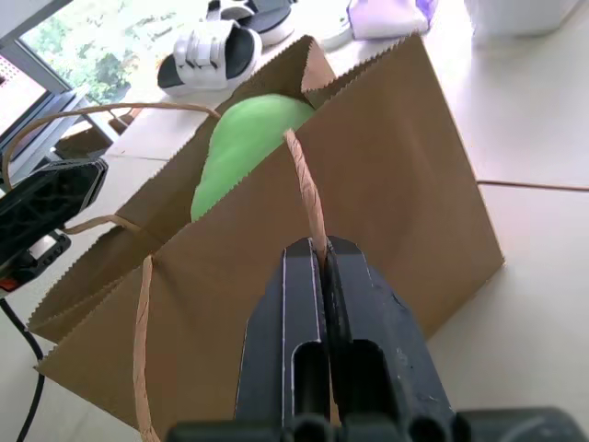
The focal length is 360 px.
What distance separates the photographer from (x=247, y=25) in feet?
1.99

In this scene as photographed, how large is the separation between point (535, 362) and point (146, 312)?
0.635ft

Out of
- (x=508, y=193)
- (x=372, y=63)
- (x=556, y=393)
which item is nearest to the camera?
(x=372, y=63)

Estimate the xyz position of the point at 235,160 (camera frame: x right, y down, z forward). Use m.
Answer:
(-0.025, -0.028, 0.166)

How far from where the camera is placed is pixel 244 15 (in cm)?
62.3

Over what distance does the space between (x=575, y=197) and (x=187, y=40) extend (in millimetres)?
543

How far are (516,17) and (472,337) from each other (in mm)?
278

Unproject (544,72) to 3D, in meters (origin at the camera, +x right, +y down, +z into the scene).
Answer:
(0.205, -0.122, 0.292)

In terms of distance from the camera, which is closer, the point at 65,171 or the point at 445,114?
the point at 445,114

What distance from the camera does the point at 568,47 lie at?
294mm

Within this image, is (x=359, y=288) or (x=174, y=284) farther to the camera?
(x=174, y=284)

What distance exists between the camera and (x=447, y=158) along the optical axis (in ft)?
0.51

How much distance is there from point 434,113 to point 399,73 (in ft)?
0.08

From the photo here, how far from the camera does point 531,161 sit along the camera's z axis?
0.25 m

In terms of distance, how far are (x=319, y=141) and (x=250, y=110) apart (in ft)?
0.20

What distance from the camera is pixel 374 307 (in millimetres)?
68

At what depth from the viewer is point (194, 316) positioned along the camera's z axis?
0.14 meters

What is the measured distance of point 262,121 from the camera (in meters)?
0.17

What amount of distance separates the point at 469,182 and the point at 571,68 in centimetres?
20.3

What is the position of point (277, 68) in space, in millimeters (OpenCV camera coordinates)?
(-7, -89, 210)

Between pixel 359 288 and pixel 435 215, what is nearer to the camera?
pixel 359 288

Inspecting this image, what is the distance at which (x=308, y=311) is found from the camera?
0.222 feet

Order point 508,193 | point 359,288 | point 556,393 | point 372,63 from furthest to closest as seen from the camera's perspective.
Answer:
point 508,193 > point 556,393 > point 372,63 > point 359,288
